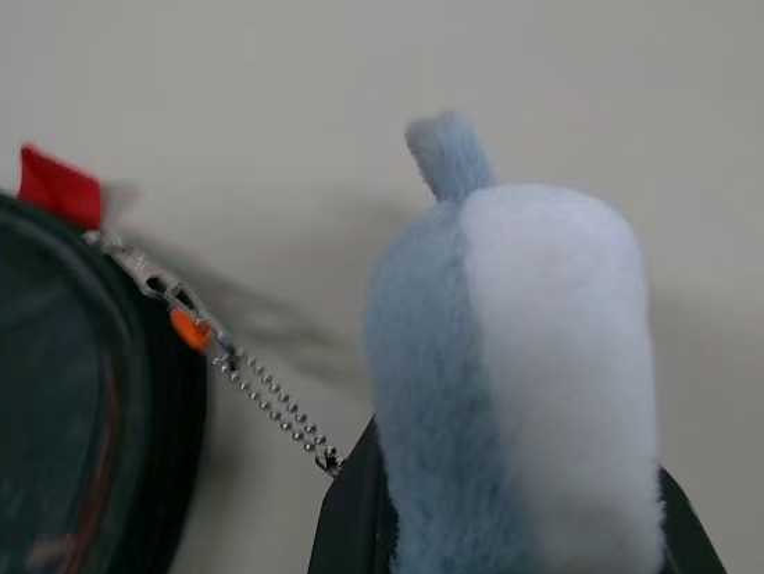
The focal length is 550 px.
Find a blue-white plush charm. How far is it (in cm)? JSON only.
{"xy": [510, 403], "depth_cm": 5.8}
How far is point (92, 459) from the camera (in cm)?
11.8
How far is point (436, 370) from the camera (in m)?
0.061
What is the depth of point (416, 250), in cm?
6.7
